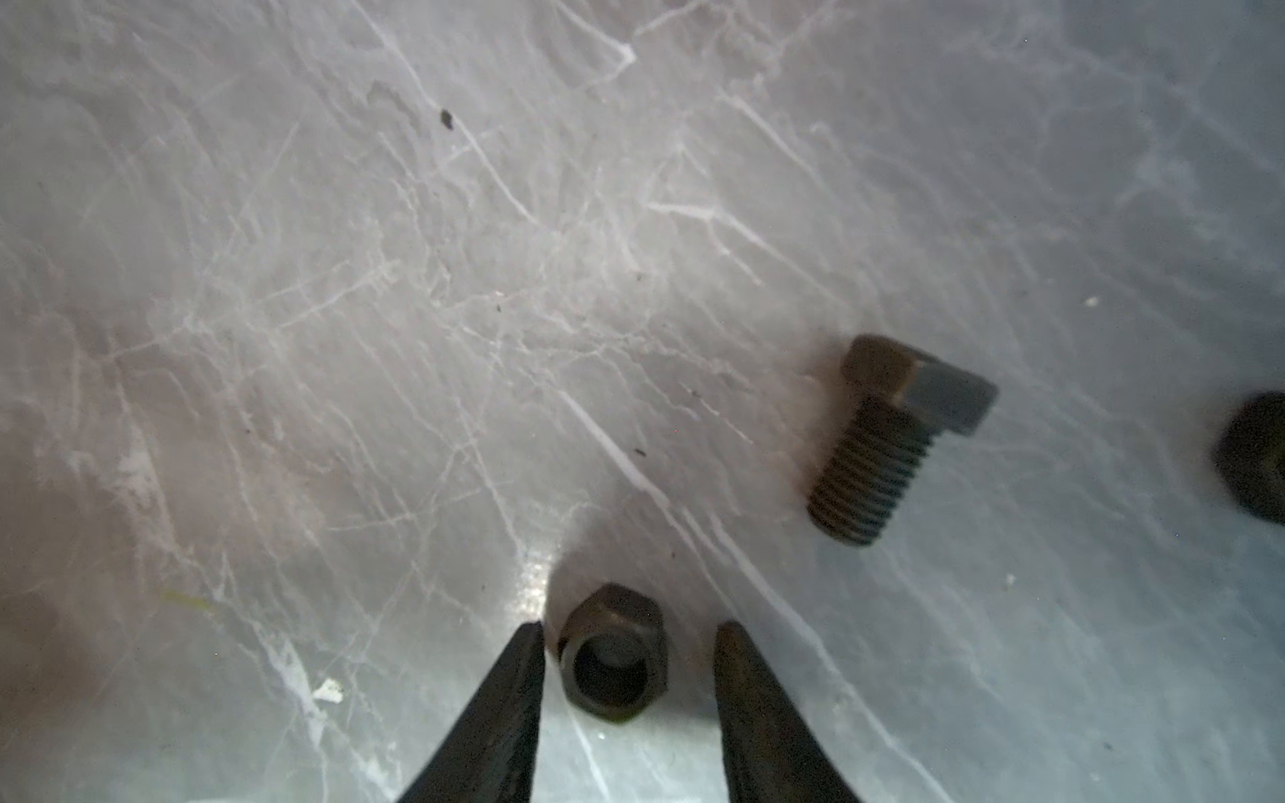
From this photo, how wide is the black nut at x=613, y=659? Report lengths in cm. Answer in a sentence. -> From the image, the width of the black nut at x=613, y=659 is estimated at 2.1 cm.
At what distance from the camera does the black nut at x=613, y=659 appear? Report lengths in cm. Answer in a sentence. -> From the lens, the black nut at x=613, y=659 is about 9.5 cm away.
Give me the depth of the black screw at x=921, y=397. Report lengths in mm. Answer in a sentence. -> The black screw at x=921, y=397 is at a depth of 69 mm.
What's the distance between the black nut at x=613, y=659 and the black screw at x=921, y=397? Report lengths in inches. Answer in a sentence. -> In the real scene, the black nut at x=613, y=659 and the black screw at x=921, y=397 are separated by 3.0 in, point to point.
